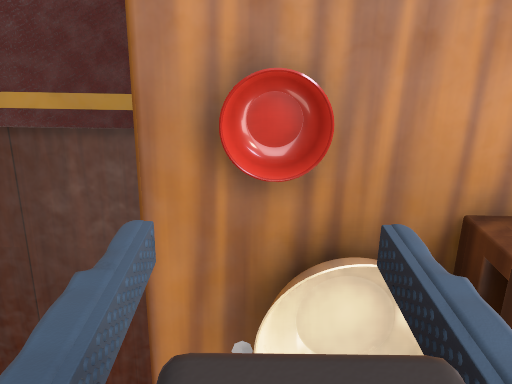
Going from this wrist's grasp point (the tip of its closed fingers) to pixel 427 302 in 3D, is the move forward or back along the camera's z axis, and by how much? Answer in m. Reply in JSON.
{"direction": "back", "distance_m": 0.046}

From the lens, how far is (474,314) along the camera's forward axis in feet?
0.364

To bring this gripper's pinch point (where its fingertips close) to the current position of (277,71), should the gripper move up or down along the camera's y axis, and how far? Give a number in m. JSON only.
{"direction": "up", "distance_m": 0.109}

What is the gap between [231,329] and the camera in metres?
0.466

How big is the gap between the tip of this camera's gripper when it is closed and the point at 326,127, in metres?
0.217

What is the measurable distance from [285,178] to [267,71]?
0.280 ft

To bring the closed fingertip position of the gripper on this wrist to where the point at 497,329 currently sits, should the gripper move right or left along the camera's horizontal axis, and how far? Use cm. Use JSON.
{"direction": "right", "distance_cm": 5.1}

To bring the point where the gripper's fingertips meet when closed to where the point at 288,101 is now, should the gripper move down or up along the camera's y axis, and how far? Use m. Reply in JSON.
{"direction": "up", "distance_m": 0.094}

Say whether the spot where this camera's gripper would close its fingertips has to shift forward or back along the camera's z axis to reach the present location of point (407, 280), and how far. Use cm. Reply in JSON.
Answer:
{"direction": "back", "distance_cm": 3.3}

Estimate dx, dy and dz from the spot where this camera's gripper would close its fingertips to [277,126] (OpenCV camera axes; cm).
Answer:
(1.4, -7.4, 22.2)

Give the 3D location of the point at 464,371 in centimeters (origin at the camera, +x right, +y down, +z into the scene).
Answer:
(4.5, 3.9, 10.0)

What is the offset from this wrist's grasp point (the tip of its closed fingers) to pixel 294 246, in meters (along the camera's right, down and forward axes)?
(0.032, 0.033, 0.268)

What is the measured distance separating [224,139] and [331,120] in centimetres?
8.5

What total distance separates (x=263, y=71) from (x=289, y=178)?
0.284 feet

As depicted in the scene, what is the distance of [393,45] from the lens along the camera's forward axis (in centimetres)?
37.5

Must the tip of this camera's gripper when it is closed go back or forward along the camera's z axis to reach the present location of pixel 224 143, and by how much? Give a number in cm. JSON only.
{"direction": "forward", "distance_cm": 19.5}

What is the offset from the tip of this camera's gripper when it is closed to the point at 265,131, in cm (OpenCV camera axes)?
(0.4, -7.0, 22.3)

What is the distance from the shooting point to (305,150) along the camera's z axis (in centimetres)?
38.8

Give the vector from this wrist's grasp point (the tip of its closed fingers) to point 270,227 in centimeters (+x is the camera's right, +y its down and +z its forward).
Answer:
(0.9, 1.4, 26.1)

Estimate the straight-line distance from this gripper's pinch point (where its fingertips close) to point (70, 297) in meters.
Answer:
0.073
